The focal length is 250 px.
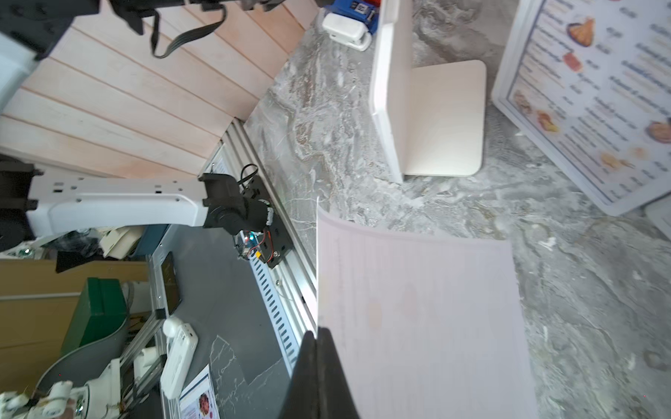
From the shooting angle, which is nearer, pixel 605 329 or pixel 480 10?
pixel 605 329

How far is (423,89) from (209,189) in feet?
1.179

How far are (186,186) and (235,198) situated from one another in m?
0.072

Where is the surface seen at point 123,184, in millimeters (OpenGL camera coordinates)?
(-283, 31, -312)

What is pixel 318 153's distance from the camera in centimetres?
48.0

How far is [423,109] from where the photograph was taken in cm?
37.8

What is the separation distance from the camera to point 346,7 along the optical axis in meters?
0.437

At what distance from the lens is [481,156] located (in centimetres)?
32.7

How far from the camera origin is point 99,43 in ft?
1.370

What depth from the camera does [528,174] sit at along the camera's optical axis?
298mm

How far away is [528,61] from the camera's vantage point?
241 mm

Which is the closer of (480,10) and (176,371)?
(480,10)

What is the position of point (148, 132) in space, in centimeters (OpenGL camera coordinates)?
(-45.0, 17.3, -56.4)

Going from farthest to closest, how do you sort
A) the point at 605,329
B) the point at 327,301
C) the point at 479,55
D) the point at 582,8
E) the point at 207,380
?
the point at 207,380 → the point at 479,55 → the point at 605,329 → the point at 582,8 → the point at 327,301

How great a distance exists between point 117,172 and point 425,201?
71.1 cm

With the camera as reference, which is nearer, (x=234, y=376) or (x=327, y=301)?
(x=327, y=301)

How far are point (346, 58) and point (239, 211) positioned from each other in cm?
33.9

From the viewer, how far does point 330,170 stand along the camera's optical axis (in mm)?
459

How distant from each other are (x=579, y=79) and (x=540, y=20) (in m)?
0.053

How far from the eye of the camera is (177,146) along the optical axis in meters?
0.622

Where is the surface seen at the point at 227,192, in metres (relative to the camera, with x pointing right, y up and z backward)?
(-0.177, 0.027, -0.393)

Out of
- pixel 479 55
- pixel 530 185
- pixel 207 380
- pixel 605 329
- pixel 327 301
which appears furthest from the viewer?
pixel 207 380

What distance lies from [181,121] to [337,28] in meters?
0.421
